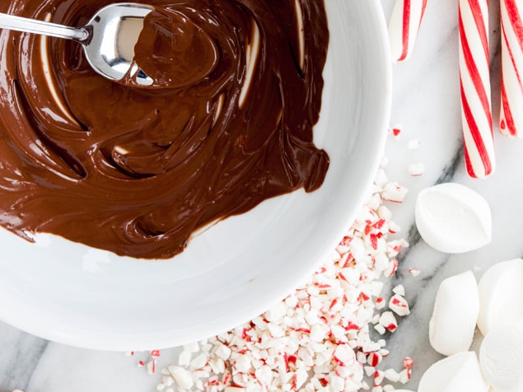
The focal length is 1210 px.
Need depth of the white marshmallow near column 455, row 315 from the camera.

0.470 metres

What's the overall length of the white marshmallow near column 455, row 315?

0.033 metres

